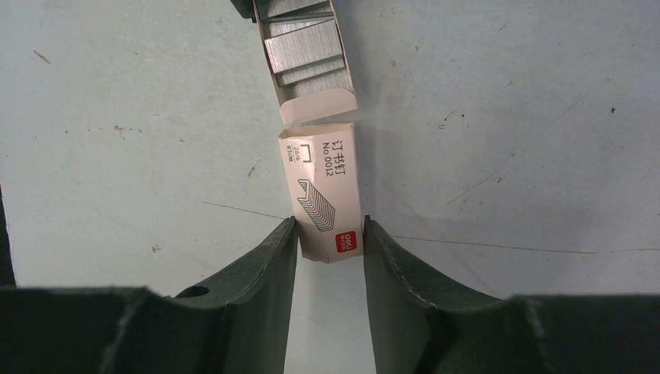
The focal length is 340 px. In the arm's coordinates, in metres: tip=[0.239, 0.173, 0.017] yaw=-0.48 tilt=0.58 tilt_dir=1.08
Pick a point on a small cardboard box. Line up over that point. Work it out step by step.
Small cardboard box: at (317, 147)
Spot straight below the gripper: (329, 225)
Offset right in the image ~ -0.005 m
Offset up in the image ~ 0.037 m
Image right, in the arm's axes = (cos(yaw), sin(yaw)) = (cos(-0.48), sin(-0.48)) = (0.887, -0.462)
Image up, in the arm's axes = (-sin(yaw), cos(yaw)) = (0.462, 0.887)
Move = offset right * image right + offset up * image up = -0.005 * (0.887, -0.462) + 0.037 * (0.462, 0.887) = (0.013, 0.035) m
Goal = tip + move = (0.239, 0.173) + (0.013, 0.035) = (0.252, 0.208) m
Distance to move = sqrt(0.013**2 + 0.035**2) = 0.037 m
Lined up already (within 0.02 m)? 0.037 >= 0.02, so no
